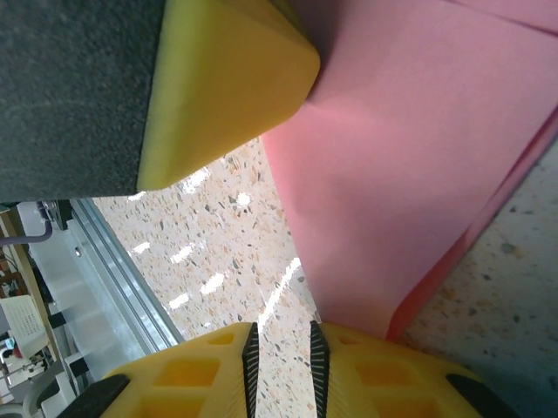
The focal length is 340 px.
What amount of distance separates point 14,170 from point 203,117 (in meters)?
0.029

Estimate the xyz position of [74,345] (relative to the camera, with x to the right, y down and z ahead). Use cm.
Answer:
(-44.6, 28.8, 73.2)

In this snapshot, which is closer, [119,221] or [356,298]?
[356,298]

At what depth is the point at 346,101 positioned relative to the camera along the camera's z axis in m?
0.071

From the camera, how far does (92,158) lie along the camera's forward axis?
52 millimetres

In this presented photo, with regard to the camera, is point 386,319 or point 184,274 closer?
point 386,319

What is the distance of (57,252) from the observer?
454 mm

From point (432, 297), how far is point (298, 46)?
0.182 feet

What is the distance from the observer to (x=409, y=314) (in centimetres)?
7.6

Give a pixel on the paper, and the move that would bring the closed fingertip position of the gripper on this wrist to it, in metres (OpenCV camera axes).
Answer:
[410,174], offset (0.024, -0.042, -0.027)

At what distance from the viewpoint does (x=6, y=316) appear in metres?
1.486

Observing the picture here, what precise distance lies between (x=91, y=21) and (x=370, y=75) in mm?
48

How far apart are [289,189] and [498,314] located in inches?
2.12

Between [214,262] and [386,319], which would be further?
[214,262]

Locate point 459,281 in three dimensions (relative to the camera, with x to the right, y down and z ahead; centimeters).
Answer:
(3.4, 1.3, 6.5)

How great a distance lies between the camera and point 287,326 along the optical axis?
0.113 metres

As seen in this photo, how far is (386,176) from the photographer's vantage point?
0.228 ft

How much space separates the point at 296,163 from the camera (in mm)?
87
